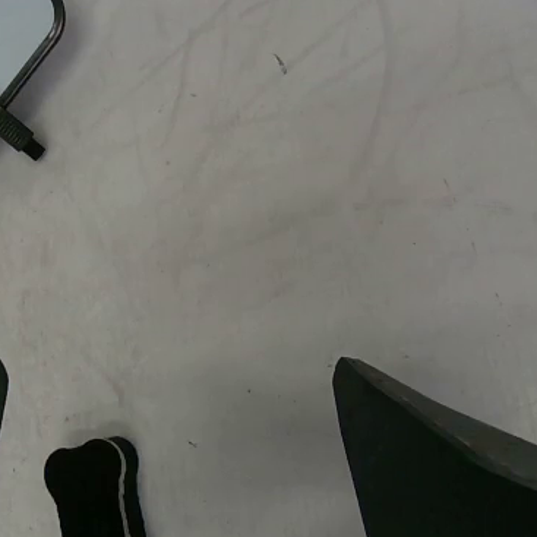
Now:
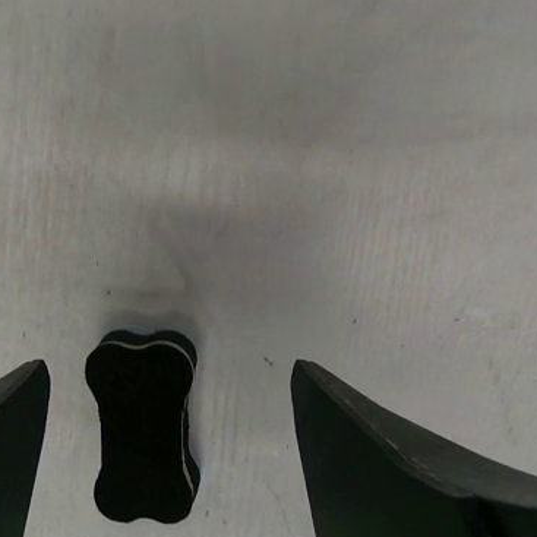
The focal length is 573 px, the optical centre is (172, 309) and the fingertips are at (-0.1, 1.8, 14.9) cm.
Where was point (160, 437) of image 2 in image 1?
[107, 523]
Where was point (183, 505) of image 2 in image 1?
out of view
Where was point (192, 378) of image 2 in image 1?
[134, 472]
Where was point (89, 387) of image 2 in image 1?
[49, 490]
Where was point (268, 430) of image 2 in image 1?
[209, 511]
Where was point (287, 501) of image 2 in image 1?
out of view
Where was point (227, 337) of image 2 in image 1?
[157, 432]
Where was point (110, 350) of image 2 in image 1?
[60, 453]
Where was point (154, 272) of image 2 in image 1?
[95, 394]
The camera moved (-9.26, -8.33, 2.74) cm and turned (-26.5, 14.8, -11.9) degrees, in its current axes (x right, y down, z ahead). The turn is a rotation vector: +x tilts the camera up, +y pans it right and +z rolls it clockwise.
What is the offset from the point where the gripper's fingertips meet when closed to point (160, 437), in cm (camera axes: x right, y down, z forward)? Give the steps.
Match in image 1: (107, 523)
Lens distortion: small
Corrected for the turn = (107, 523) rotated by (26.5, -14.8, 11.9) degrees = (-61, 220)
Parallax in x = -61 - 160 = -221 px
Pixels from centre = -61 - 172 = -233 px
Depth = (focal length · move right - pixels from centre · move ahead) / parallax = (573 · (-9.26) - (-233) · 2.74) / (-221) = (-5305.98 - (-638.42)) / (-221) = -4667.56 / (-221) = 21.1 cm
Right of the camera = (x - centre x) · depth / focal length = (160 - 172) · 21.1 / 573 = -0.4 cm
Down from the camera = (y - centre y) · depth / focal length = (437 - 309) · 21.1 / 573 = 4.7 cm
From the fingertips = (right, down, depth) - fingertips = (-0.4, 4.7, 21.1) - (-0.1, 1.8, 14.9) = (-0.3, 2.9, 6.2) cm
Between the fingers? no
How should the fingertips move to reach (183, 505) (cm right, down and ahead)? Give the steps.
Match in image 1: out of view, so can't triangulate
Estimated depth ≈ 21.3 cm
Right of the camera = (x - centre x) · depth / focal length = (183 - 172) · 21.3 / 573 = 0.4 cm
Down from the camera = (y - centre y) · depth / focal length = (505 - 309) · 21.3 / 573 = 7.3 cm
From the fingertips = (right, down, depth) - fingertips = (0.4, 7.3, 21.3) - (-0.1, 1.8, 14.9) = (0.5, 5.5, 6.4) cm
Between the fingers? no
